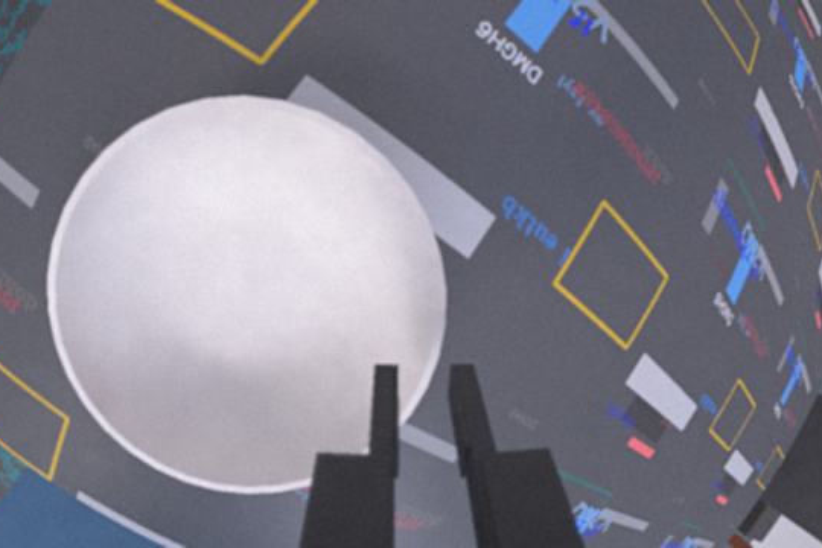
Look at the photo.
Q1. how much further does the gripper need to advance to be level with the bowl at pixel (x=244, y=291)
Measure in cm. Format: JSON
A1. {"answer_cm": 3.3}

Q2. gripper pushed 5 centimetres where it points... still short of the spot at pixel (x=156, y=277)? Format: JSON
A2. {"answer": false}

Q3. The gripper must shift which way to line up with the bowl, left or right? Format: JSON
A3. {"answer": "left"}

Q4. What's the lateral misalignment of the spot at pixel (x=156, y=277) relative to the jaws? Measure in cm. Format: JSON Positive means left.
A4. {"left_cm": 9.9}

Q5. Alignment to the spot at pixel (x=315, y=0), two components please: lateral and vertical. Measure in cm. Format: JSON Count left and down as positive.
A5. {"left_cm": 4.0, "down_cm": -12.3}

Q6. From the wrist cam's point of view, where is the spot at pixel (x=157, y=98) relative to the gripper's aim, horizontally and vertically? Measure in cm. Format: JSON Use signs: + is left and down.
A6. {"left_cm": 9.9, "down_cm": -8.9}

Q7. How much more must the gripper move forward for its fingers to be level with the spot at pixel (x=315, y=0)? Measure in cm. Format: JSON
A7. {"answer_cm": 6.7}

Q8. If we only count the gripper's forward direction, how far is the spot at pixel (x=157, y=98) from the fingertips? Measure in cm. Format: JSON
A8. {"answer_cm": 4.6}

